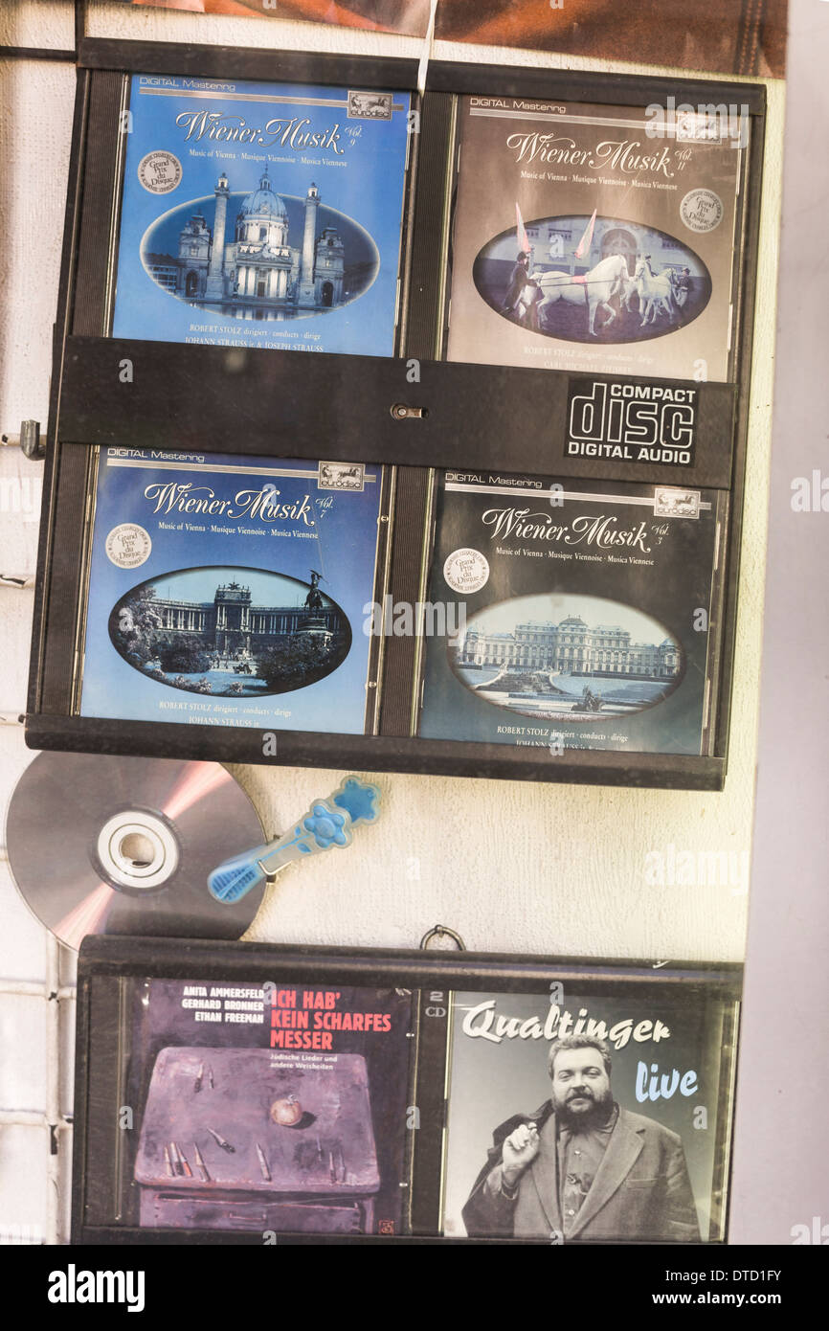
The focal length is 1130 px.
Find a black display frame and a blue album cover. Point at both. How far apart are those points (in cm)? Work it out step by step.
Black display frame: at (351, 433), depth ≈ 47.7 cm
Blue album cover: at (232, 591), depth ≈ 48.0 cm
Gap across the image ≈ 8.4 cm
Depth gap = 48.0 − 47.7 = 0.3 cm
Total distance = √(gap across the image² + depth gap²) = √(8.4² + 0.3²) = 8.4 cm
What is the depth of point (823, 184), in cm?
42.4
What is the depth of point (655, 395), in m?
0.479
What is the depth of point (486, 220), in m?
0.477
